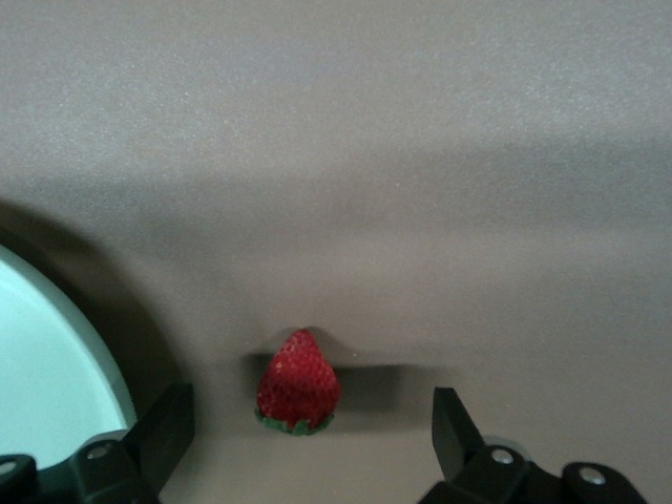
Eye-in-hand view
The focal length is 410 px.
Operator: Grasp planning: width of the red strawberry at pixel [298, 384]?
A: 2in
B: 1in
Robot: B
